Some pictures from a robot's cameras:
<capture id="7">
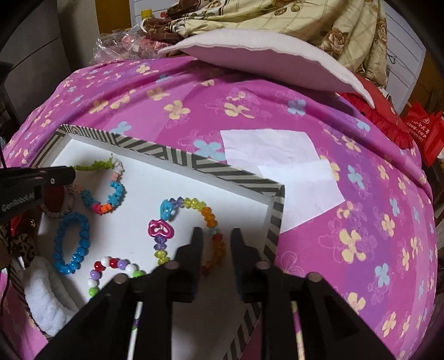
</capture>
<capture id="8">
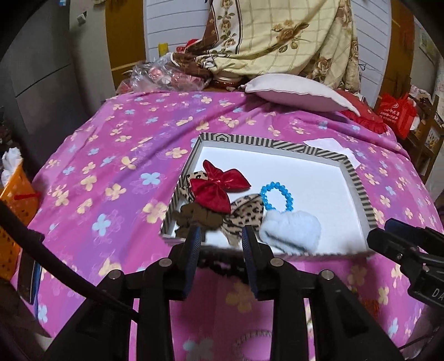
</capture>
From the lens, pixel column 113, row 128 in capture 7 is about 220 millimeters away.
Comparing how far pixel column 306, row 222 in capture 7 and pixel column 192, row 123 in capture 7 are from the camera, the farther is pixel column 192, row 123 in capture 7.
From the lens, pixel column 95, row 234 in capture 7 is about 134 millimeters away.
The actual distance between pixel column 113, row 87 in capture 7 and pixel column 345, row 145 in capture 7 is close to 465 millimeters.
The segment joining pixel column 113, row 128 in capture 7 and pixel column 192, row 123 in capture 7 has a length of 127 millimeters.
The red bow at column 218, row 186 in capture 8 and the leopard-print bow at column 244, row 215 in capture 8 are 55 millimeters apart.
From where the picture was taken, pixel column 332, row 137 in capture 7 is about 229 millimeters away.
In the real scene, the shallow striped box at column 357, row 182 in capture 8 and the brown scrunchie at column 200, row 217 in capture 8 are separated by 304 millimeters, point to point.
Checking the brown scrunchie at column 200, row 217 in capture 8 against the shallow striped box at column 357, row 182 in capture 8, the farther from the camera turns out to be the shallow striped box.
